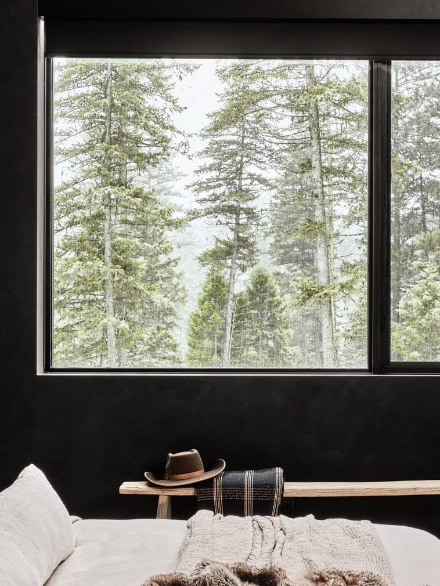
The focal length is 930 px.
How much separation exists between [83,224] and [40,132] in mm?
404

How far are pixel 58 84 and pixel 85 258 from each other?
2.36 ft

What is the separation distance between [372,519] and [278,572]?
201cm

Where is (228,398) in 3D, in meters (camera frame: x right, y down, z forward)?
(0.04, 0.41, 3.70)

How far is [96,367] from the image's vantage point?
12.7ft

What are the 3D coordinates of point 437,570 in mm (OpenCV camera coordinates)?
(484, 611, 2078)

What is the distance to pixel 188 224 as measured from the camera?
3.84 m

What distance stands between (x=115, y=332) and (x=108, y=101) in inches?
37.2

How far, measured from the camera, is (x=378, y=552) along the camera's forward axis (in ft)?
7.19

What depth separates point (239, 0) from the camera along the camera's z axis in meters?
3.64

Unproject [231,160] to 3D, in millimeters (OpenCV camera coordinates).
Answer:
(48, -548, 3818)

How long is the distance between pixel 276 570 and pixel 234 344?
201 centimetres

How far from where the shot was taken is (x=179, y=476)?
3.45 meters

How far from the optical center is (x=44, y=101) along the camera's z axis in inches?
150

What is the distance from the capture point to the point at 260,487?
131 inches

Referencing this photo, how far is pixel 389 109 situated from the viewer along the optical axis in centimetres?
374

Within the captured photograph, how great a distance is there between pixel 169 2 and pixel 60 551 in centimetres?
229

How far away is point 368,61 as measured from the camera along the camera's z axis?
373 cm
